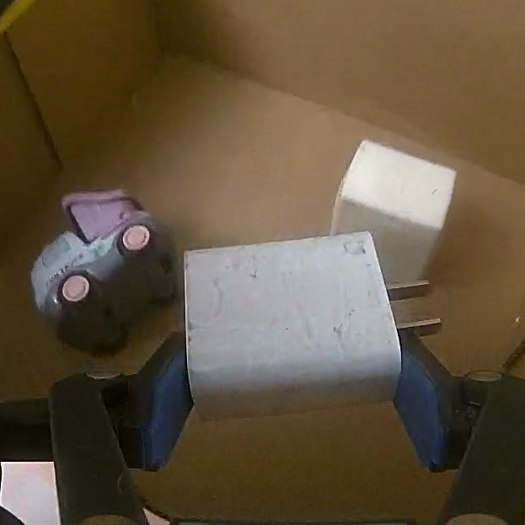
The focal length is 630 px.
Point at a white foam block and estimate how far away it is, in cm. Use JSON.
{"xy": [393, 195], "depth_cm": 23.1}
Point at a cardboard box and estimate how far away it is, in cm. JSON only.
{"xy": [201, 50], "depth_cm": 33.3}
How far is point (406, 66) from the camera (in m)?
0.275
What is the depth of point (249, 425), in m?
0.235
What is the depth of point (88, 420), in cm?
8.0
